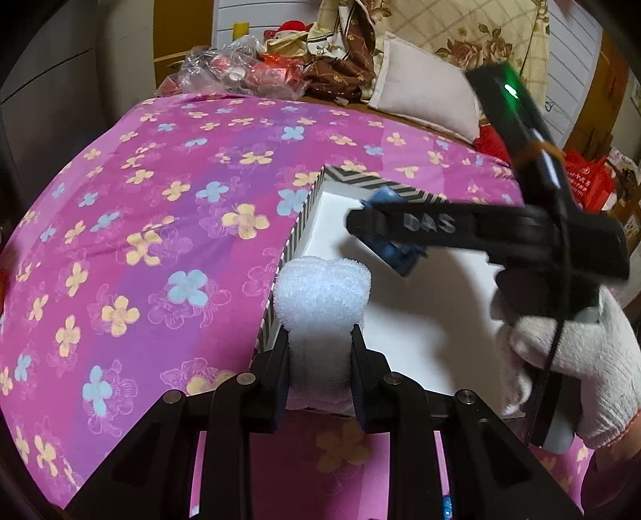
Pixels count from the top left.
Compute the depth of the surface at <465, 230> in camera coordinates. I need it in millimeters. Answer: 86 mm
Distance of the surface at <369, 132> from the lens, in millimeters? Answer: 425 mm
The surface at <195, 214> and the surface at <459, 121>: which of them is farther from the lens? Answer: The surface at <459, 121>
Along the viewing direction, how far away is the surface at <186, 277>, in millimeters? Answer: 189 mm
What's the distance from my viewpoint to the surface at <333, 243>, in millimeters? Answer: 230 mm
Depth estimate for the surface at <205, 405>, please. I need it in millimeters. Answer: 65 mm
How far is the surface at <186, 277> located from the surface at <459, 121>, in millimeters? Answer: 871 mm
